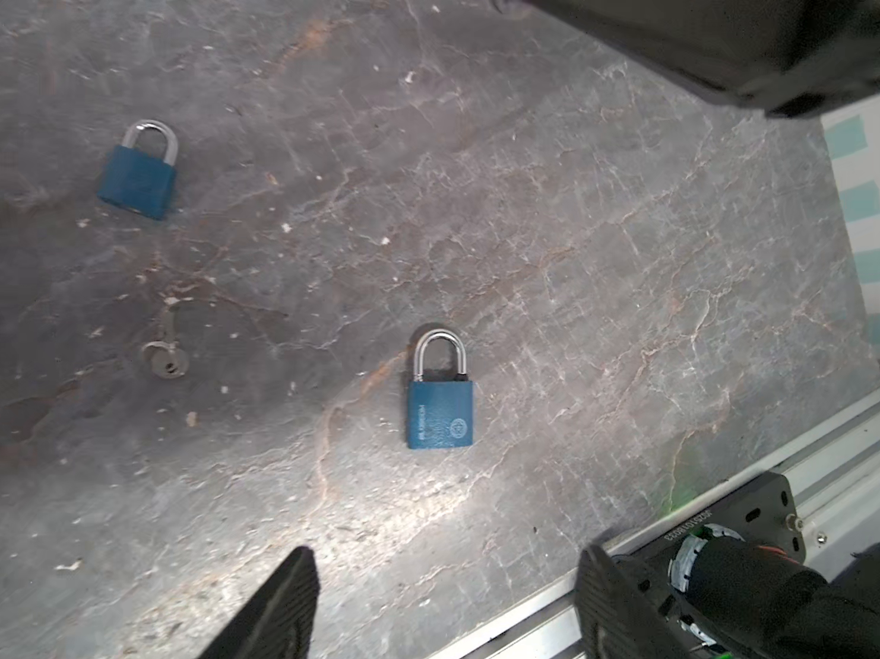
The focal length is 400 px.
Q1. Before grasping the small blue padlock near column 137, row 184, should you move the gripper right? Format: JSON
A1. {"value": false}

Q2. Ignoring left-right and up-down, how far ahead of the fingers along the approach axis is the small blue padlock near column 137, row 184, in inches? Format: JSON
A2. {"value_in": 5.3}

